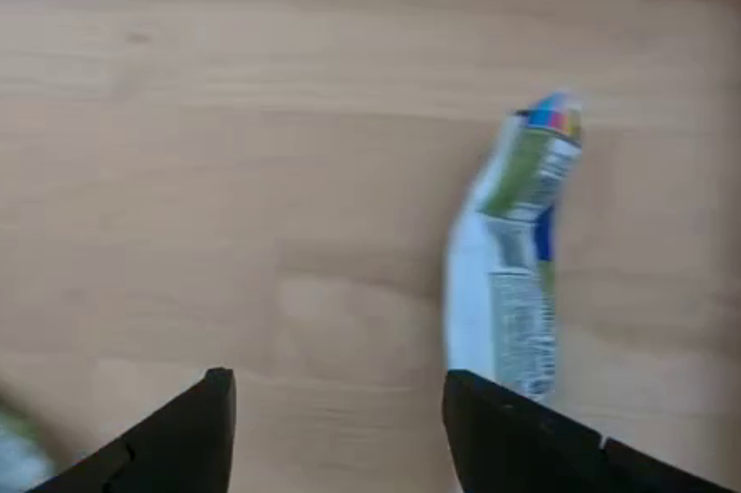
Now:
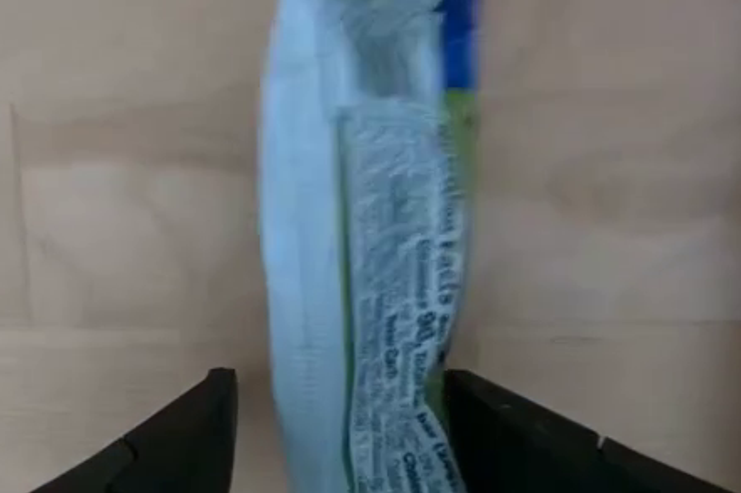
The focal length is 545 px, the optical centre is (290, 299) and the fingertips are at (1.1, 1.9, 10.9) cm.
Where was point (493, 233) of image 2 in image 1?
[566, 348]
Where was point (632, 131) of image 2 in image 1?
[645, 296]
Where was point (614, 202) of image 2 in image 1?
[635, 336]
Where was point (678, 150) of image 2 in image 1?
[671, 308]
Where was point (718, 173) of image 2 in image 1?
[696, 325]
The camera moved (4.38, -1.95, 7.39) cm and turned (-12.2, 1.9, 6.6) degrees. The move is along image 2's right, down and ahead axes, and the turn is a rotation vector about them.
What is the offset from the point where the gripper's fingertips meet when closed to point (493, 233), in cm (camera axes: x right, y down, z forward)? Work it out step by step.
In image 1: (566, 348)
Lens distortion: small
With the camera's turn undone = (566, 348) rotated by (12.2, -1.9, -6.6) degrees = (543, 201)
Parallax in x = 543 − 493 = 50 px
Pixels from centre = 543 − 290 = 253 px
Depth = (focal length × move right − pixels from centre × move ahead) ÷ parallax = (545 × 4.38 − 253 × 7.39) ÷ 50 = (2387.1 − 1869.67) ÷ 50 = 517.43 ÷ 50 = 10.3 cm
Right of the camera = (x − centre x) × depth ÷ focal length = (493 − 290) × 10.3 ÷ 545 = 3.8 cm
Down from the camera = (y − centre y) × depth ÷ focal length = (233 − 299) × 10.3 ÷ 545 = -1.2 cm
Offset = (right, down, depth) − fingertips = (3.8, -1.2, 10.3) − (1.1, 1.9, 10.9) = (2.7, -3.1, -0.6) cm
If I closed now, would that point be between the fingertips? no
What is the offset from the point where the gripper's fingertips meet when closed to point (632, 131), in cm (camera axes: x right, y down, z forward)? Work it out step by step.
In image 1: (645, 296)
Lens distortion: small, but the point shifts too little to triangulate reliably
Depth by eye ≈ 10.1 cm
Right of the camera = (x − centre x) × depth ÷ focal length = (632 − 290) × 10.1 ÷ 545 = 6.3 cm
Down from the camera = (y − centre y) × depth ÷ focal length = (131 − 299) × 10.1 ÷ 545 = -3.1 cm
Offset = (right, down, depth) − fingertips = (6.3, -3.1, 10.1) − (1.1, 1.9, 10.9) = (5.2, -5.0, -0.8) cm
If I closed now, would that point be between the fingertips? no
